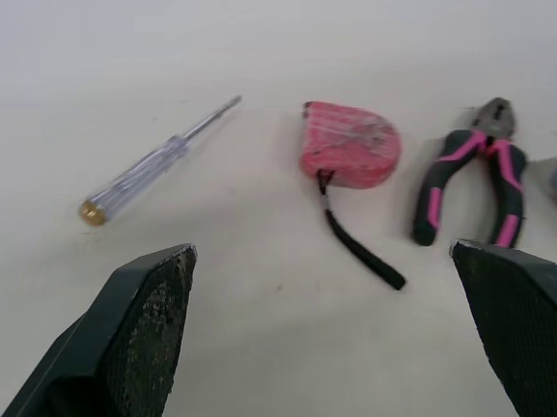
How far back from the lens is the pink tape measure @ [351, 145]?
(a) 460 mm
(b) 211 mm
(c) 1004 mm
b
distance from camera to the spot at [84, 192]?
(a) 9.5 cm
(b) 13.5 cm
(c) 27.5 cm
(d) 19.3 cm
d
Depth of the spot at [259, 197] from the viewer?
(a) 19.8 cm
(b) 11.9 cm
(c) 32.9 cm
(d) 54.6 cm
a
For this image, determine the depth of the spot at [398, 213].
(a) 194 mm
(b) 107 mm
a
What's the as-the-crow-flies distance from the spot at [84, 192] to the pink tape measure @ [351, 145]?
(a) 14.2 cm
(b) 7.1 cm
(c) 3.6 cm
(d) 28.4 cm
a
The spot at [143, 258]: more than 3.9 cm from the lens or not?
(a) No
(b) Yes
b
